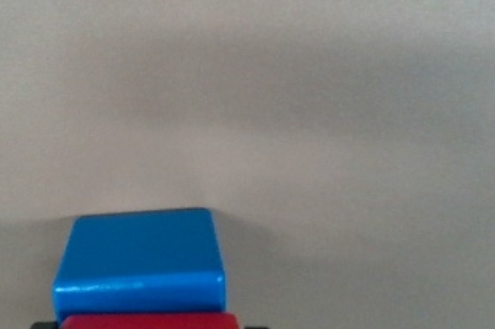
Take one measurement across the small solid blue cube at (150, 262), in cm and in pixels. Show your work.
Physical span: about 4.7 cm
Edges: (60, 267), (221, 259)
Span in the image = sqrt((221 - 60)^2 + (267 - 259)^2) = 161 px
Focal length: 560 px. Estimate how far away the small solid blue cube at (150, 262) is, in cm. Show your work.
Distance from the camera = focal length * physical span / span in the image = 560 * 4.7 / 161 = 16.3 cm
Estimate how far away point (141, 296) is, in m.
0.157
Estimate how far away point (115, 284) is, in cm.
15.7
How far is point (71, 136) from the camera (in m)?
0.191
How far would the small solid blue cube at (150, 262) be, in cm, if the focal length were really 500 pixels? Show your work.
Distance from the camera = focal length * physical span / span in the image = 500 * 4.7 / 161 = 14.6 cm
